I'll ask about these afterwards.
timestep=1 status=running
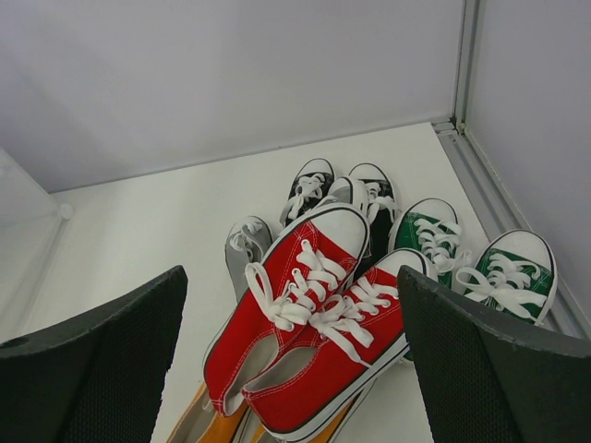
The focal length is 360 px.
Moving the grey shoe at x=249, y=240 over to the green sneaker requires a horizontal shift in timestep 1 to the right.
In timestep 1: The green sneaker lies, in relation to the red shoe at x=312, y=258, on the right side of it in the image.
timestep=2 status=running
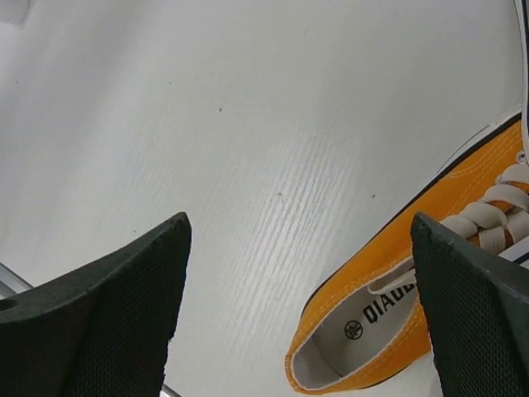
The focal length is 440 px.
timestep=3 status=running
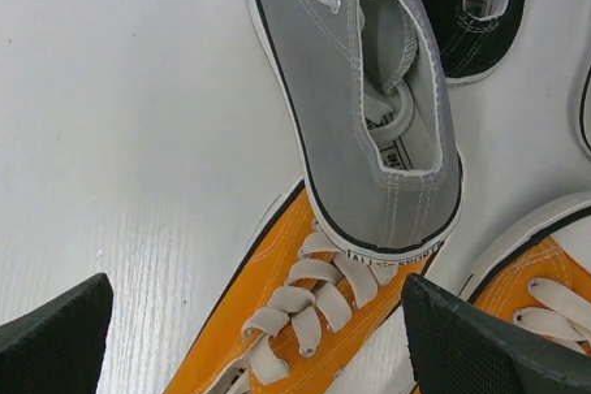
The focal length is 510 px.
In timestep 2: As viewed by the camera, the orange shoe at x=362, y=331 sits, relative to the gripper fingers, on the right.
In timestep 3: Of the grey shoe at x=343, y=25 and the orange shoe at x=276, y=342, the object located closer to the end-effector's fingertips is the orange shoe.
